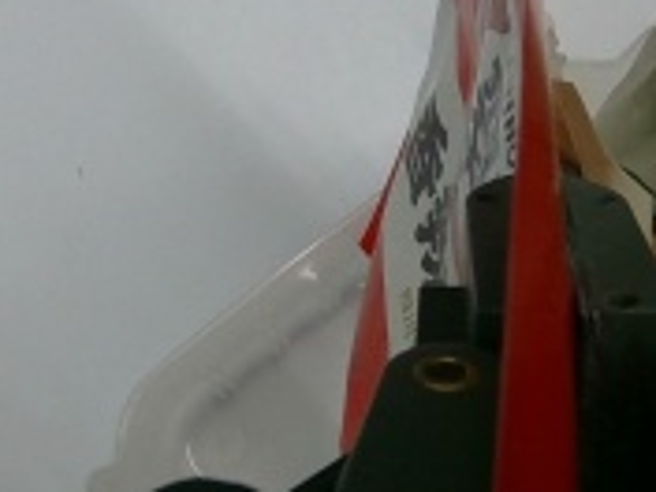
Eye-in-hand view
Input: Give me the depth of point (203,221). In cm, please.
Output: About 33.3 cm
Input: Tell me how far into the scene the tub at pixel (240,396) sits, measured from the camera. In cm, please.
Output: About 31.4 cm
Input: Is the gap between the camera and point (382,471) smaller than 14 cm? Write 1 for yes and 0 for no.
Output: 1
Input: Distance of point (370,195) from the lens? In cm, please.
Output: About 33.8 cm
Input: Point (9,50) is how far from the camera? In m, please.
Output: About 0.352 m
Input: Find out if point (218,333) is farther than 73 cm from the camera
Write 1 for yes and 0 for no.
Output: 0
